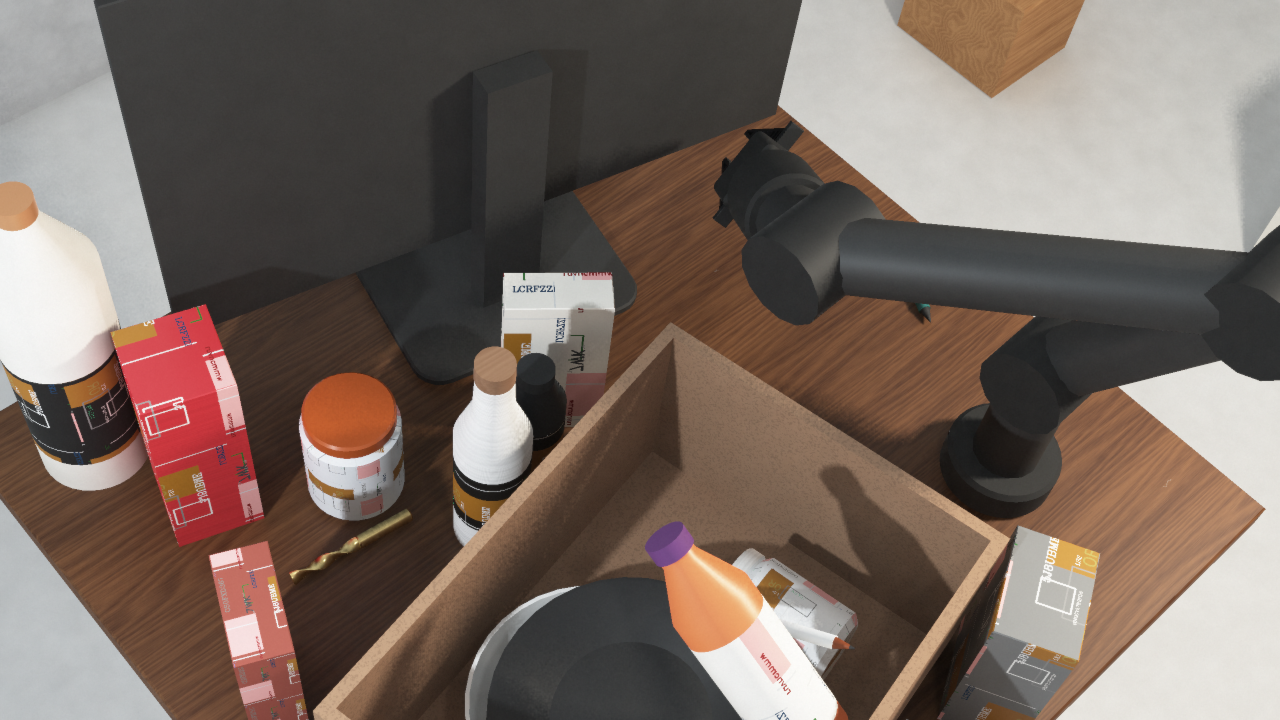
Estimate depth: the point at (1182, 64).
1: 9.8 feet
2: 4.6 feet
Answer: 1: 9.8 feet
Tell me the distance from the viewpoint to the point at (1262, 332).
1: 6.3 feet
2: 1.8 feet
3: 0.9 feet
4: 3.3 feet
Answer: 4: 3.3 feet
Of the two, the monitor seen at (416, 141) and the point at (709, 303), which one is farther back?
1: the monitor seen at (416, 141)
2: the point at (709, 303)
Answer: 2: the point at (709, 303)
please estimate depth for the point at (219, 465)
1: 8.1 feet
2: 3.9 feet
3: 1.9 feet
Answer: 2: 3.9 feet
